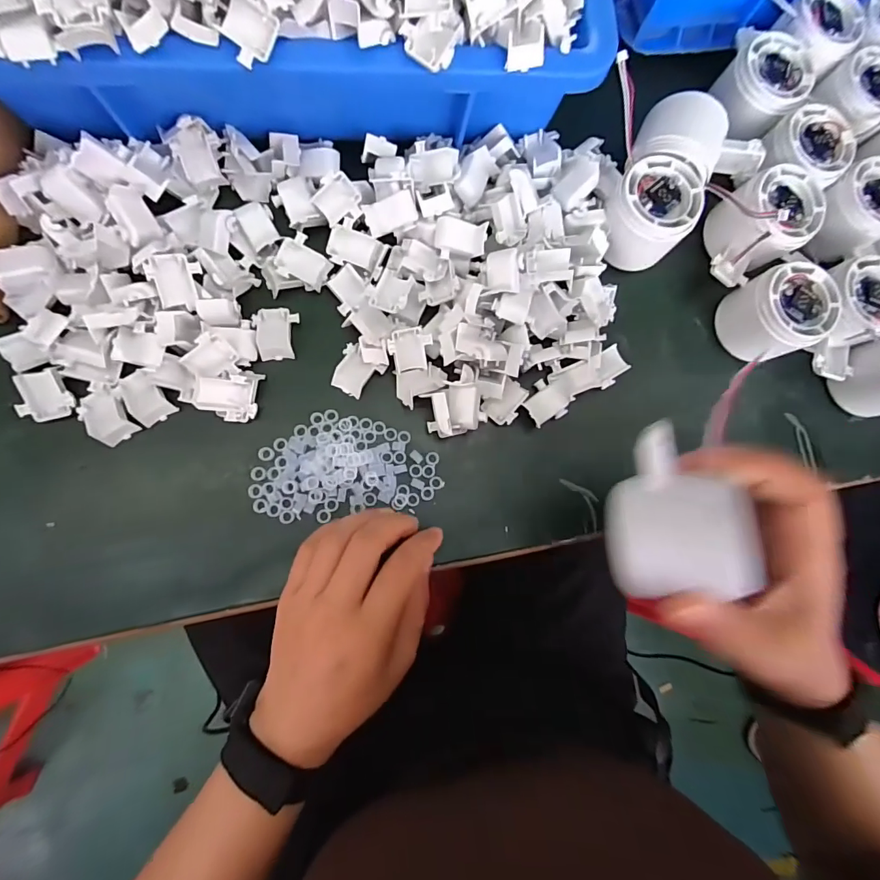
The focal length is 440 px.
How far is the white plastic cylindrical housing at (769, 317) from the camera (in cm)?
31.8
